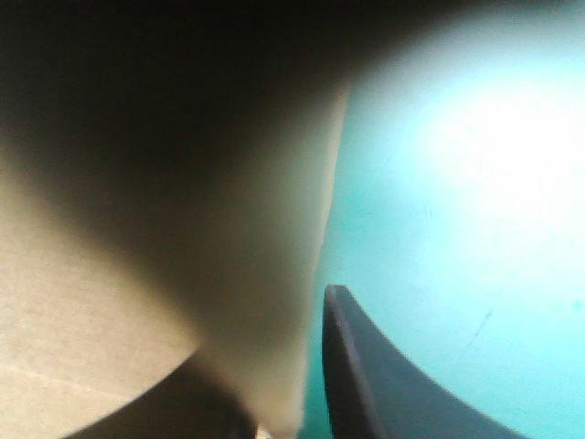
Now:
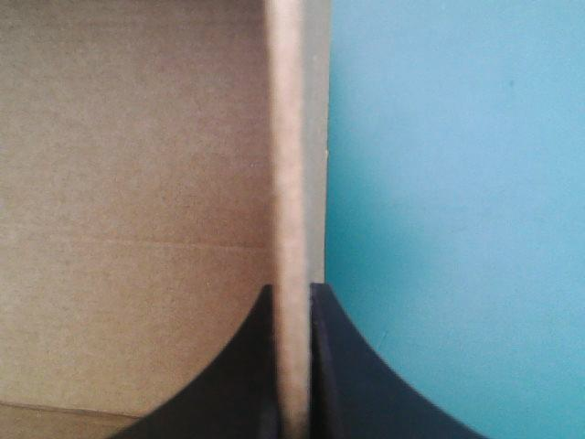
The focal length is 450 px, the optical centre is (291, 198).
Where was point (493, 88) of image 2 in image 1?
out of view
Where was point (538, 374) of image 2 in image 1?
out of view
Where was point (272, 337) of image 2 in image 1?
on the gripper
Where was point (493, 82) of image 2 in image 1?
out of view
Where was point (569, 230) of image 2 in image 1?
out of view
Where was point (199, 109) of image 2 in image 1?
out of view
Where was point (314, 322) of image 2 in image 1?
on the gripper
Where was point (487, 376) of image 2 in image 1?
out of view
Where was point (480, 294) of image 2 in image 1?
out of view
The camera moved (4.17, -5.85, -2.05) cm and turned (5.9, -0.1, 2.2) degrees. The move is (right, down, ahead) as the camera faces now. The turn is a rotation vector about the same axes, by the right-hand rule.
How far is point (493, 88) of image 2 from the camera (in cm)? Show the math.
In image 1: out of view, so can't triangulate
Estimated depth ~ 19.3 cm
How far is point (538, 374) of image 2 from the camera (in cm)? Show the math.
In image 1: out of view, so can't triangulate
Estimated depth ~ 20.5 cm
